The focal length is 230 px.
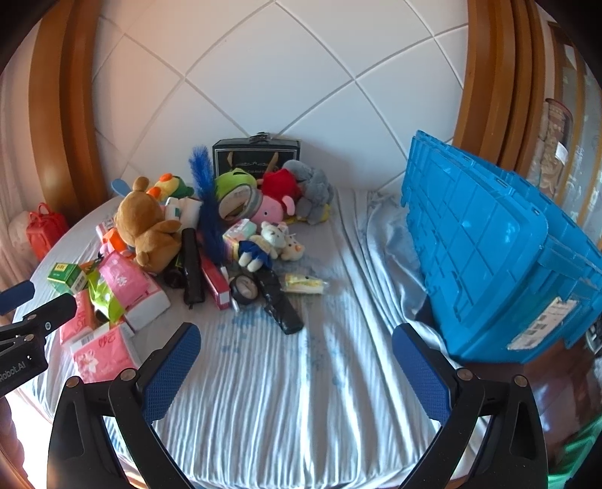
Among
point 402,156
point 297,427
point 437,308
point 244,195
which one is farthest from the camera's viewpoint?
point 402,156

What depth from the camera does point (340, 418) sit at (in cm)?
23.5

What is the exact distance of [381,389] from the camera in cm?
26.8

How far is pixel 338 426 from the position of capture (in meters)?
0.226

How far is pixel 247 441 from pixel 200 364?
122 mm

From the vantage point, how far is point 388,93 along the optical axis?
568mm

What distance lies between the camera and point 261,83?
57.1cm

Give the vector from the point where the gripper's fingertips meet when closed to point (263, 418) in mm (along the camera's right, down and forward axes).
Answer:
(-43, 160, 98)

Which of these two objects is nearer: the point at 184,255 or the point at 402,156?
the point at 184,255

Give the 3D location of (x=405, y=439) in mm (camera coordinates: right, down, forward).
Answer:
(140, 239, 206)

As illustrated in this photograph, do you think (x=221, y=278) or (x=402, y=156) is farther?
(x=402, y=156)

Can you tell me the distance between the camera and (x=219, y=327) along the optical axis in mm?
324

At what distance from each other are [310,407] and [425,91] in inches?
34.90

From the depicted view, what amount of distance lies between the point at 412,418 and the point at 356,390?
0.309 feet

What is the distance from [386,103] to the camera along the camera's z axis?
1.933ft

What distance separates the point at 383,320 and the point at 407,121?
0.648 meters

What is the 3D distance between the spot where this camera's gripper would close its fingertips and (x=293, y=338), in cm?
21.1

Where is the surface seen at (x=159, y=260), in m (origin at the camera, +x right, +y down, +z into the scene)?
(-0.245, 0.009, 0.360)

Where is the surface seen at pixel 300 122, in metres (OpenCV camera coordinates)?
(0.008, -0.439, 0.677)

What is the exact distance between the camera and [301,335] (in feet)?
1.078

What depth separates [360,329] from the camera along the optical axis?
346 millimetres

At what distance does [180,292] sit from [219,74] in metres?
0.625

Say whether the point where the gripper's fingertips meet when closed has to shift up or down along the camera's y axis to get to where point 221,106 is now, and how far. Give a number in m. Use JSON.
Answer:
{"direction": "up", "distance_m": 0.496}

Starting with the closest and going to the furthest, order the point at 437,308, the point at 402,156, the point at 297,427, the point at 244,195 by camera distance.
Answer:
the point at 297,427
the point at 437,308
the point at 244,195
the point at 402,156

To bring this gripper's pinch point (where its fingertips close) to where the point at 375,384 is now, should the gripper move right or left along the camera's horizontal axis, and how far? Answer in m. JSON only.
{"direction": "right", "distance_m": 0.106}

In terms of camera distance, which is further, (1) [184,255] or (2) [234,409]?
(1) [184,255]

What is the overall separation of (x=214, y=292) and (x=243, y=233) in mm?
126
